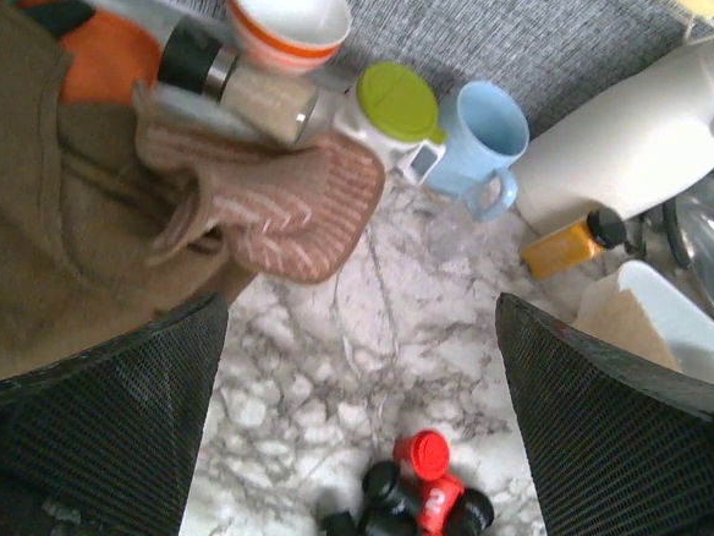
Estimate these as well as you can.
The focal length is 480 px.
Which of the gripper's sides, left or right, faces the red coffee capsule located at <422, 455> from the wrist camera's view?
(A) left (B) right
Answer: (B)
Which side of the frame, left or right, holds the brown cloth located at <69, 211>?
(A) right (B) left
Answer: (B)
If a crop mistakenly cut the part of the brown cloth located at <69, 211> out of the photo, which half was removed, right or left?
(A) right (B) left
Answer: (B)
